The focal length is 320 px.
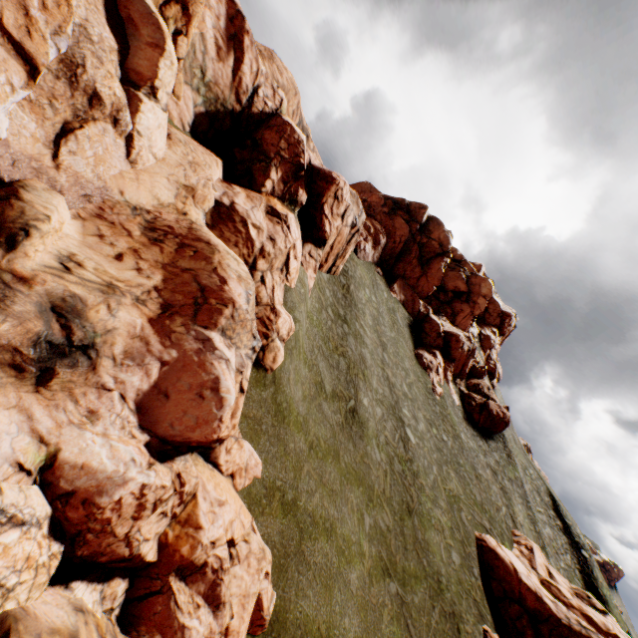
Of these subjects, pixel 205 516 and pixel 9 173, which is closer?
pixel 9 173

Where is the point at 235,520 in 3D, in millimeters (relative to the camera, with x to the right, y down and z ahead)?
(-2609, 6328, 10000)

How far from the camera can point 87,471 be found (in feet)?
19.2

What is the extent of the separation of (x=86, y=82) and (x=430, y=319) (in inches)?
1644

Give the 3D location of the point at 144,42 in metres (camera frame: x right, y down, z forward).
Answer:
(-4.92, -7.78, 8.98)

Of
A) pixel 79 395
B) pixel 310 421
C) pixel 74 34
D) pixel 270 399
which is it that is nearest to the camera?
pixel 79 395

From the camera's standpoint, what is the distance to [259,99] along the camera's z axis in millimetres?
18234

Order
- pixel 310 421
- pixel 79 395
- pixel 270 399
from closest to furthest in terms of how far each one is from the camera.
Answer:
1. pixel 79 395
2. pixel 270 399
3. pixel 310 421

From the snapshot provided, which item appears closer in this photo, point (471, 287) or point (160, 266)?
point (160, 266)

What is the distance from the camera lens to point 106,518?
597 cm

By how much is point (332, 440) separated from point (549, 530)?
2148 inches

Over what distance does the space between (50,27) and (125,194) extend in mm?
4695

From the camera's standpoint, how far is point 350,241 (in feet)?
82.5

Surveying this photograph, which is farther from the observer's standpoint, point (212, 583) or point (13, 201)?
point (212, 583)

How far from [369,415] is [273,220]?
1421 centimetres

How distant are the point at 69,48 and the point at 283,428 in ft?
45.5

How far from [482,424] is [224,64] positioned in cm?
4526

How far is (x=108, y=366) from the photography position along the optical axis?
22.6 feet

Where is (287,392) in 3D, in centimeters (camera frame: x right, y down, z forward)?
(-150, 350, 1523)

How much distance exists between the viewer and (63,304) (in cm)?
638

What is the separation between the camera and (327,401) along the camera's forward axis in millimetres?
18859

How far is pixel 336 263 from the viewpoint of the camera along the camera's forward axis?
25.8 meters

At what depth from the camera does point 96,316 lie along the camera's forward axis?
6867 millimetres
